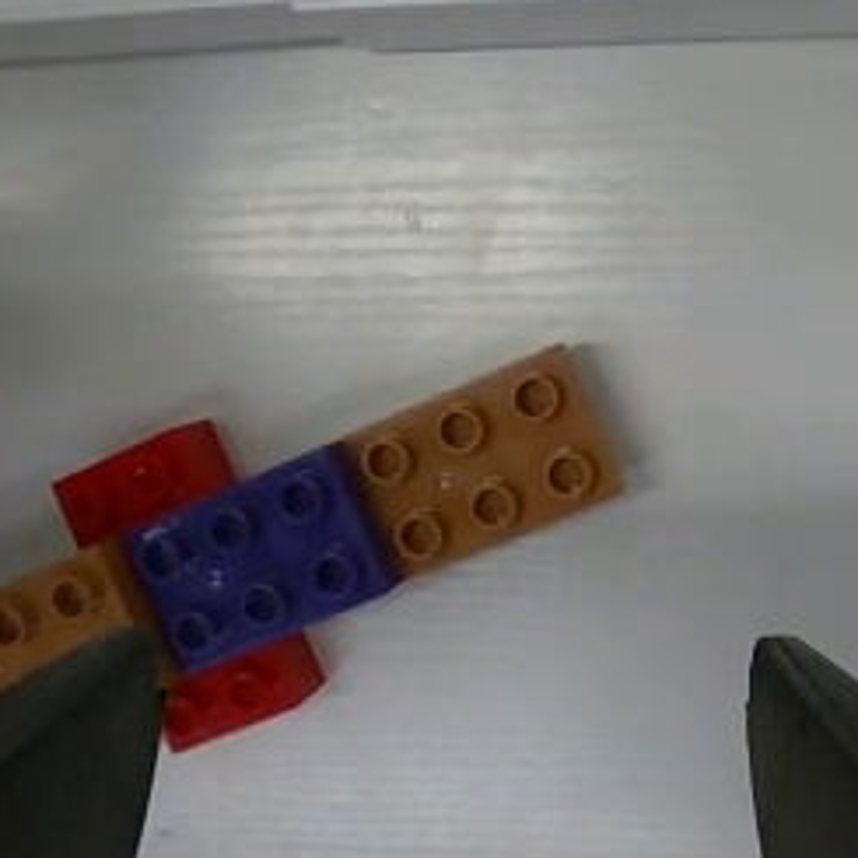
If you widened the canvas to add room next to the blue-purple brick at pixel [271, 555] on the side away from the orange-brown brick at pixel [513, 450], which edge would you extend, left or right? left
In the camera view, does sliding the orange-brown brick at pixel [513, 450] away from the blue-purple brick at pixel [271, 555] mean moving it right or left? right
